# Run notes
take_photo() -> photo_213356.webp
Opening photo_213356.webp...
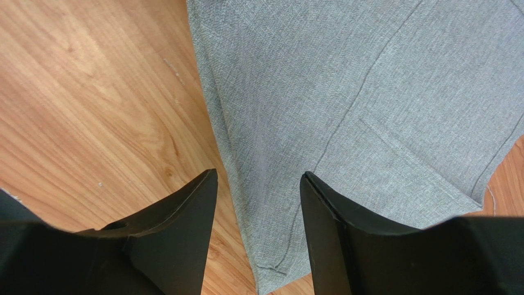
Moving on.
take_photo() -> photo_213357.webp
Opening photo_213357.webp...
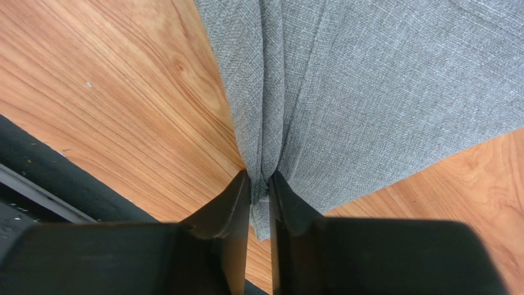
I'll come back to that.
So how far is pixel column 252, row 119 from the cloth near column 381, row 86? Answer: 7.1 cm
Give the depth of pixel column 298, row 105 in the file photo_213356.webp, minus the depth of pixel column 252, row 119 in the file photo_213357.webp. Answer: 6.1 cm
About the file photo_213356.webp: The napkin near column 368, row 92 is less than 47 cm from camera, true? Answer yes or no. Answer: yes
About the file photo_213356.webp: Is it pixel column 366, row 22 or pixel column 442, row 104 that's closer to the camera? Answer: pixel column 366, row 22
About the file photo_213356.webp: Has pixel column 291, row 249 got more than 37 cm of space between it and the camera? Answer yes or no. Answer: no
